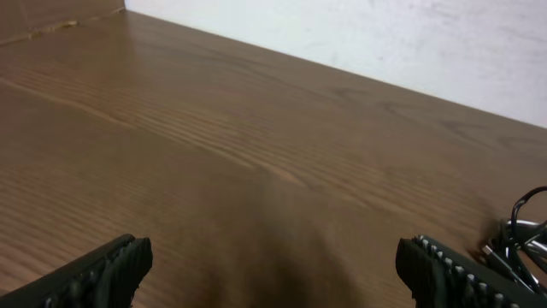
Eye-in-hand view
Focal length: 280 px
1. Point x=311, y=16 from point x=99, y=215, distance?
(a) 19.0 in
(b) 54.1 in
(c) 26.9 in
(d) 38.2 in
a
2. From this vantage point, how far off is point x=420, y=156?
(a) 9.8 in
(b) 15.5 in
b
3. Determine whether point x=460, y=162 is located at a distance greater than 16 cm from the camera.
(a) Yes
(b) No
a
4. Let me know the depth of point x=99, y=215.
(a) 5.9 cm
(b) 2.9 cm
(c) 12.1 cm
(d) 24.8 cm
d
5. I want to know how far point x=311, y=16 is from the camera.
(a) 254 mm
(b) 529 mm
b
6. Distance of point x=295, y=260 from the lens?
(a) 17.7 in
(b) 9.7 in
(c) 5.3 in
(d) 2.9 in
b
